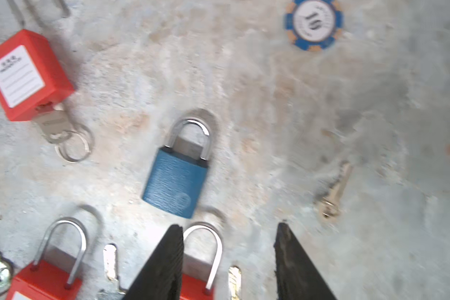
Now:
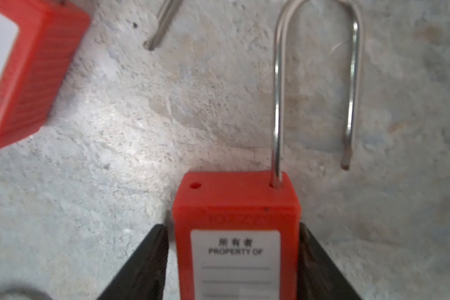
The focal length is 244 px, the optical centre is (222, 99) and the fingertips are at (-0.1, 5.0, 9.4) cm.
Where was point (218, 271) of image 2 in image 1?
[9, 79]
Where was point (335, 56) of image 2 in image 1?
out of view
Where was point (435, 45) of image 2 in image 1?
out of view
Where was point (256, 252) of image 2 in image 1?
[19, 60]
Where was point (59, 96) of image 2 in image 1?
out of view
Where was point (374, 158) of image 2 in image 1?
[80, 10]
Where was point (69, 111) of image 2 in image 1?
out of view
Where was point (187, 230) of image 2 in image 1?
out of view
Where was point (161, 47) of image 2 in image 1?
out of view
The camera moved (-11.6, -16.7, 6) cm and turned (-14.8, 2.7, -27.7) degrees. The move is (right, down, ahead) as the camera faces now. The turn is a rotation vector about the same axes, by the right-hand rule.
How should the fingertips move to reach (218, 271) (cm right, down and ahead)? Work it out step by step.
Same point in image 1: (9, 79)
Lens distortion: small
With the camera's turn undone = (9, 79) rotated by (14.8, -2.7, 27.7) degrees = (17, -107)
Disparity in y = -107 - 271 = -378 px
Pixels from centre = -107 - 99 = -206 px
Depth = (focal length × move down - pixels from centre × move ahead) / disparity = (244 × (-16.7) - (-206) × 6) / (-378) = (-4074.8 - (-1236)) / (-378) = -2838.8 / (-378) = 7.5 cm
Right of the camera ≈ -0.1 cm
Down from the camera ≈ 4.9 cm
From the fingertips = (right, down, depth) - fingertips = (-0.1, 4.9, 7.5) - (-0.1, 5.0, 9.4) = (0.0, -0.1, -1.9) cm
Between the fingers? yes
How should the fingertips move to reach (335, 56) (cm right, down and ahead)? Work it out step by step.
Same point in image 1: out of view, so can't triangulate
Depth ≈ 8.1 cm
Right of the camera = (x - centre x) × depth / focal length = (335 - 222) × 8.1 / 244 = 3.8 cm
Down from the camera = (y - centre y) × depth / focal length = (56 - 99) × 8.1 / 244 = -1.4 cm
From the fingertips = (right, down, depth) - fingertips = (3.8, -1.4, 8.1) - (-0.1, 5.0, 9.4) = (3.9, -6.4, -1.3) cm
Between the fingers? no
